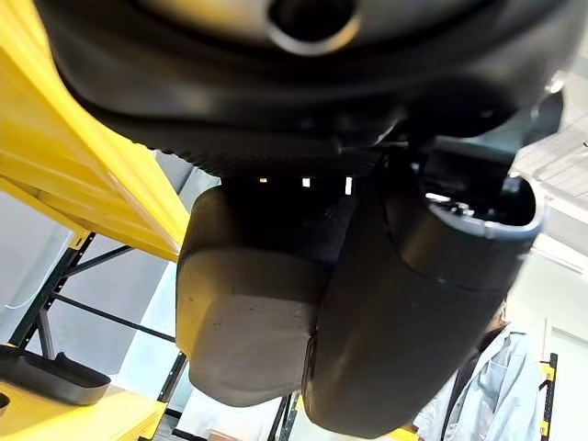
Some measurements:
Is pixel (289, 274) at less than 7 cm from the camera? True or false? false
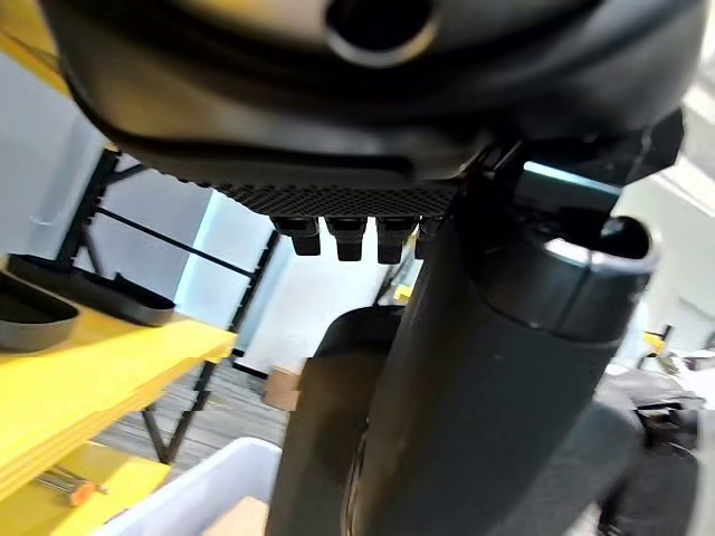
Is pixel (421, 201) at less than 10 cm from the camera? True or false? true
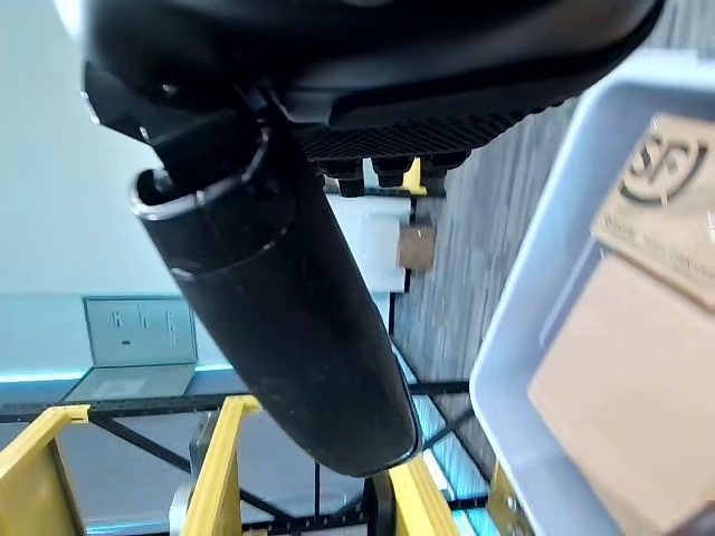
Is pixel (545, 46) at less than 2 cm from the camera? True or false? false
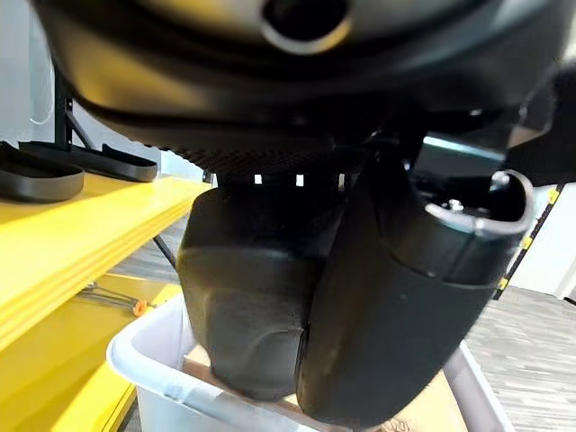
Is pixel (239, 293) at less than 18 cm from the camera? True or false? true
